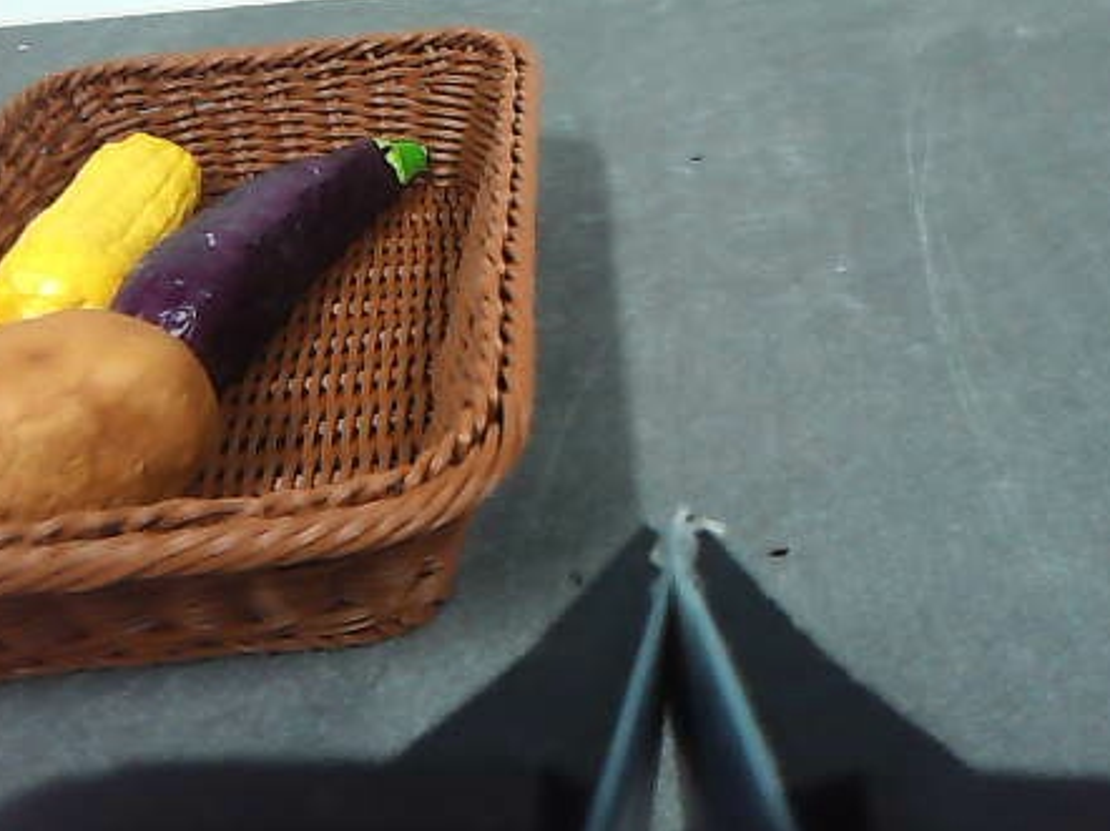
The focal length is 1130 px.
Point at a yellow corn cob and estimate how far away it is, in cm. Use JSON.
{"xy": [96, 224], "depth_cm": 34.8}
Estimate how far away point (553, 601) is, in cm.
28.3
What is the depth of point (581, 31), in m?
0.634
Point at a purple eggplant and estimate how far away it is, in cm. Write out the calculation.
Position in the image: (259, 247)
Endpoints: (232, 194), (322, 277)
Size in the image = √((322 - 232)² + (277 - 194)²) = 122 px
Physical size ≈ 3.7 cm
Distance from the camera = focal length · physical size / size in the image = 1130 · 3.7 / 122 = 34.3 cm
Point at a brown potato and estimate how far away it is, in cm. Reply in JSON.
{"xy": [26, 423], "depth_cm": 25.0}
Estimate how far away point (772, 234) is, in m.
0.430
